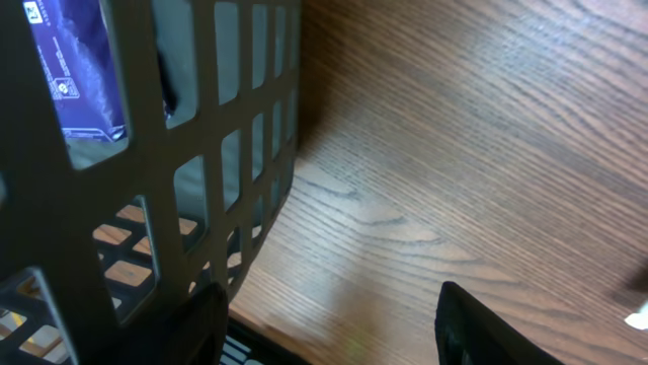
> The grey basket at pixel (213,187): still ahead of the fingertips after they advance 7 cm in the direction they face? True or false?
False
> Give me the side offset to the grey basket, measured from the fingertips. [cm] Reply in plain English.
To be in line with the grey basket, the fingertips should slide 3.9 cm left.
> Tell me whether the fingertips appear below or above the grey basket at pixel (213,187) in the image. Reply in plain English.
The fingertips appear below the grey basket at pixel (213,187) in the image.
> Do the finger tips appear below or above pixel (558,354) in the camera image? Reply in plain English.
The finger tips appear above pixel (558,354) in the camera image.
